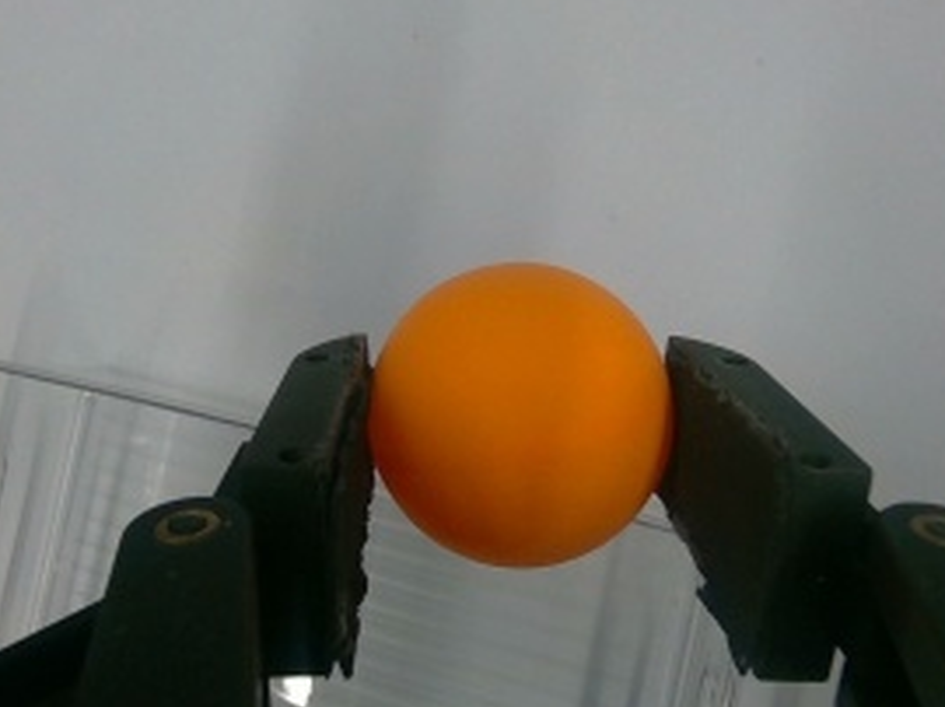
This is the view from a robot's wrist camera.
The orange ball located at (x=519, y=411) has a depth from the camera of 79 millimetres.
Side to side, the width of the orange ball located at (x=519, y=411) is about 34 millimetres.
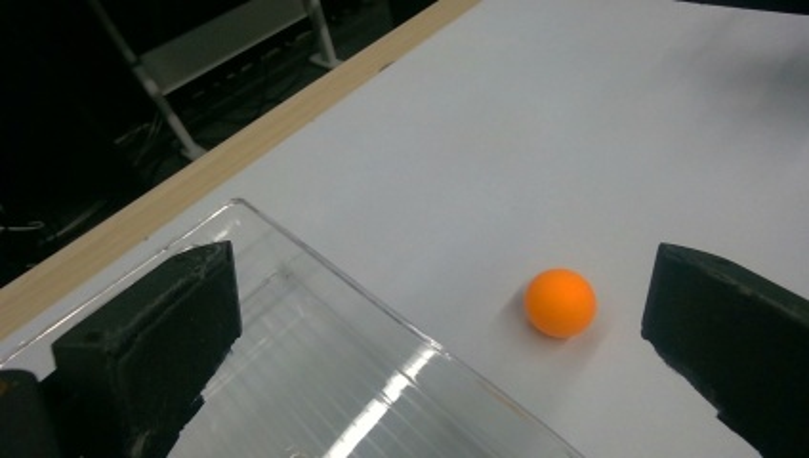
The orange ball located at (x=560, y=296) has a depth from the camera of 236 millimetres.
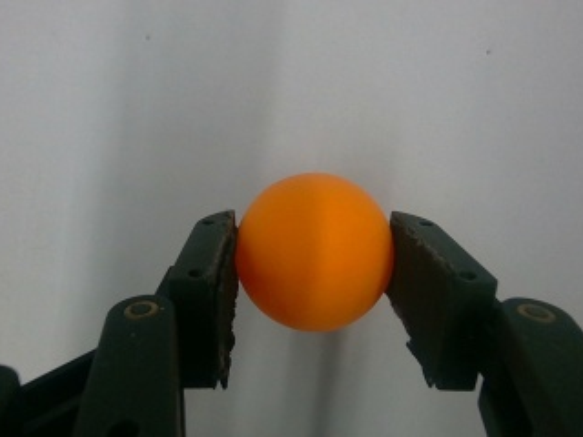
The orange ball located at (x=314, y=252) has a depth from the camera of 79 millimetres.
